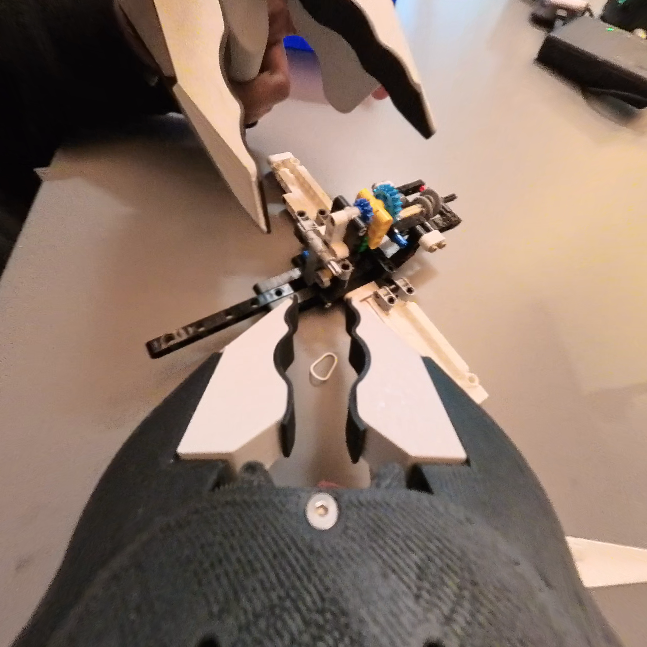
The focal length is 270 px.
Depth estimate for the spot at pixel [489, 619], please. Answer: 3.8 cm
Depth estimate for the spot at pixel [552, 499], please. Answer: 14.6 cm
Depth estimate for the spot at pixel [645, 400], please. Answer: 16.9 cm
Depth estimate for the spot at pixel [599, 305], please. Answer: 19.4 cm
Depth estimate for the spot at pixel [220, 134], please. Answer: 11.3 cm
Depth estimate for the spot at pixel [66, 465], please. Answer: 14.2 cm
Give me the range from the camera to the spot at pixel [136, 278]. Answer: 18.5 cm
Using depth, how far is the spot at pixel [552, 499] from the spot at pixel [136, 278]? Answer: 28.4 cm
